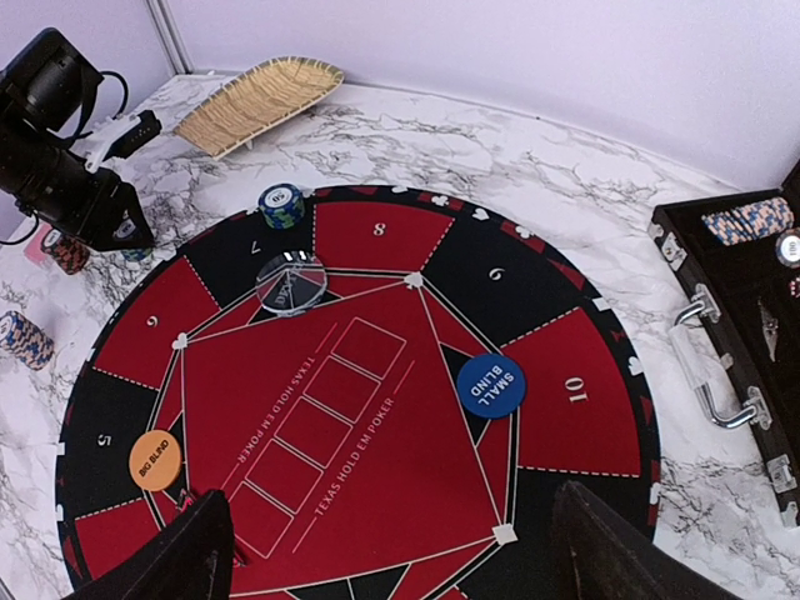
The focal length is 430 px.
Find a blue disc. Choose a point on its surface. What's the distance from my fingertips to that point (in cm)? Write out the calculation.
Where the fingertips would meet: at (394, 515), depth ≈ 9.4 cm
Blue disc: at (490, 384), depth ≈ 28.9 cm
Forward = object depth − fingertip depth = 28.9 − 9.4 = 19.5 cm
Right of the fingertips ≈ 6.9 cm
Down from the fingertips ≈ 0.9 cm
Straight-line distance = √(forward² + right² + down²) = √(19.5² + 6.9² + 0.9²) = 20.7 cm
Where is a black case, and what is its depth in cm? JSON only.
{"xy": [740, 275], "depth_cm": 29.2}
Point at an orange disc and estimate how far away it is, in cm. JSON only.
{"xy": [154, 461], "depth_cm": 27.5}
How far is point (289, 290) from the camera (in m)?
0.348
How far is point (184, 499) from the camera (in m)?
0.261
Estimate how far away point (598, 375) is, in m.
0.285
